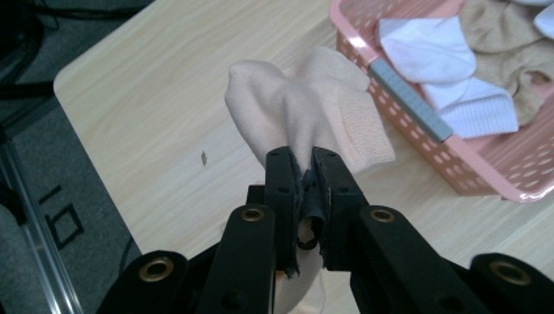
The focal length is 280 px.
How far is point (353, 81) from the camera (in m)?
0.14
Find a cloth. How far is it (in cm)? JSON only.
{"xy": [427, 50], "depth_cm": 27.9}
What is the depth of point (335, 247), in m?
0.08
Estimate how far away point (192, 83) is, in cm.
33.3
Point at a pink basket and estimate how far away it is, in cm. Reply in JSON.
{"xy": [516, 174], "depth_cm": 23.2}
